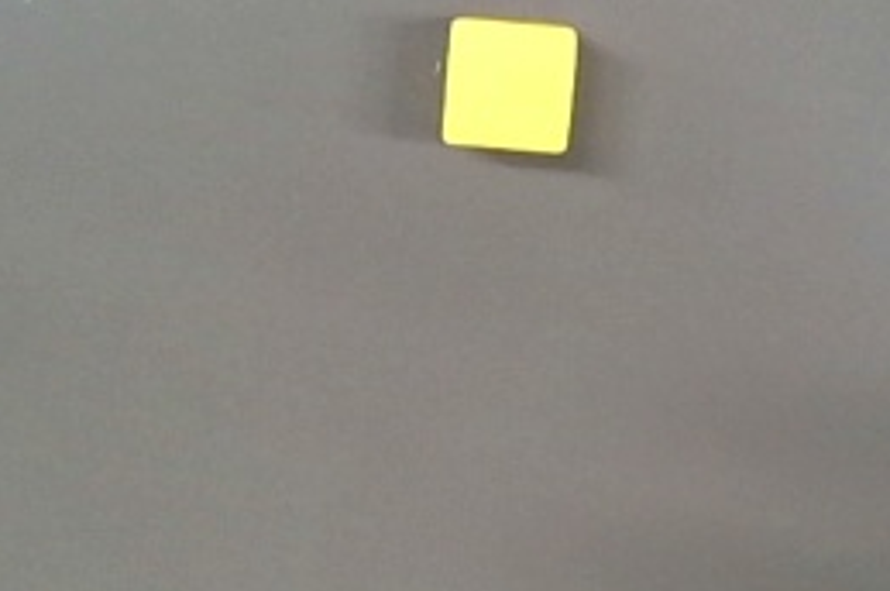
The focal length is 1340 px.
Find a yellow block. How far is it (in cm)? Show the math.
Location: (513, 73)
Opposite edges: (505, 147), (515, 21)
Size in pixels = √((515 - 505)² + (147 - 21)²) = 126 px
Real size ≈ 5.0 cm
Distance = focal length × real size / size in pixels = 1340 × 5.0 / 126 = 53.2 cm
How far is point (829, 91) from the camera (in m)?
0.575
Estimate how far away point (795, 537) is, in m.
0.614
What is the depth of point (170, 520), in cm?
60.3
